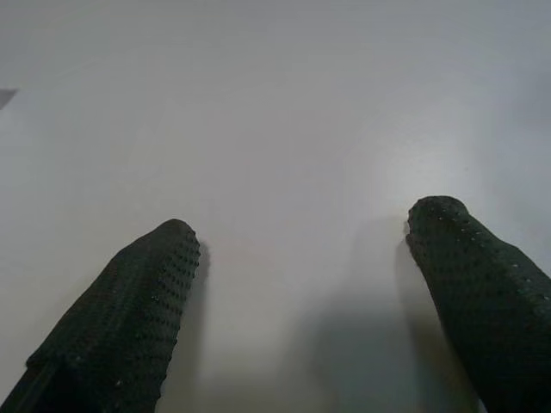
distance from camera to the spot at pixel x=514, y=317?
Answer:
6.2 centimeters
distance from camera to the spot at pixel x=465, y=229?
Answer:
7.6 centimeters
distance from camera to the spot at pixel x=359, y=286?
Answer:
10.1 centimeters
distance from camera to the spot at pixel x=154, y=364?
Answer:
6.9 centimeters
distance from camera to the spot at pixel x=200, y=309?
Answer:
10.1 centimeters
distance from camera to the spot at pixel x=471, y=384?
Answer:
8.3 centimeters
